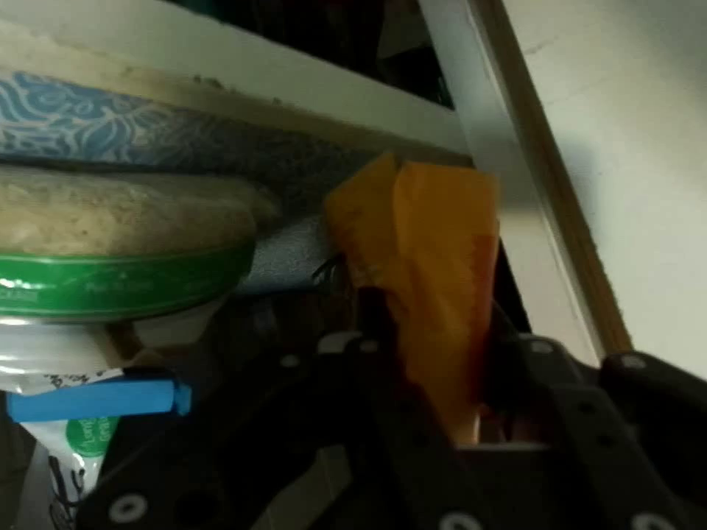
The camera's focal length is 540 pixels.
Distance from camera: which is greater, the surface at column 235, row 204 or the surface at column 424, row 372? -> surface at column 235, row 204
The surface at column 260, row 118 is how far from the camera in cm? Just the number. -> 15.5
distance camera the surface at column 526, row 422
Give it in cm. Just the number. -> 12.0
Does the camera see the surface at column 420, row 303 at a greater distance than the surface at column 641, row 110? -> Nope
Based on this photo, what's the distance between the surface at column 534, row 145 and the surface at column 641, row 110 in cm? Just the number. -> 4.0
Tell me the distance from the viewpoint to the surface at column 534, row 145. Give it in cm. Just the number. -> 22.4
